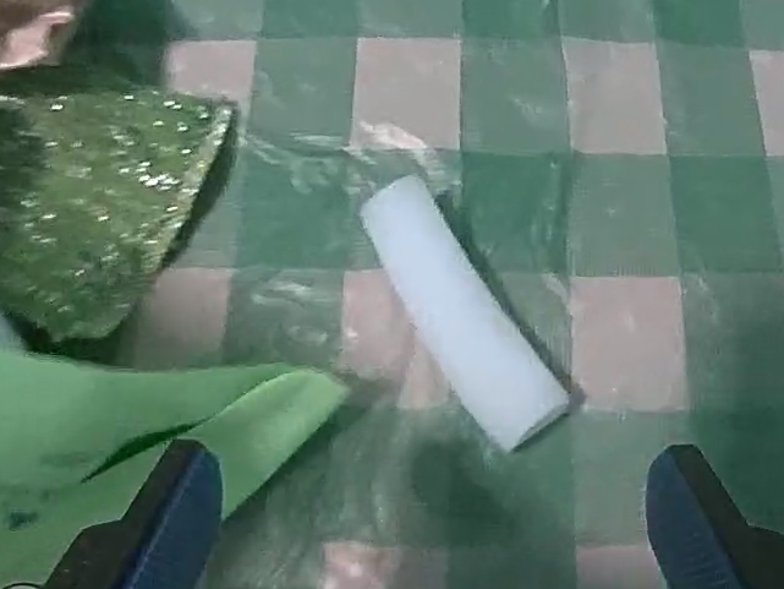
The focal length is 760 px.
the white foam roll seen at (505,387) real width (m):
0.019
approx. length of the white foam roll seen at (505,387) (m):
0.068
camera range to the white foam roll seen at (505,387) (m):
0.171
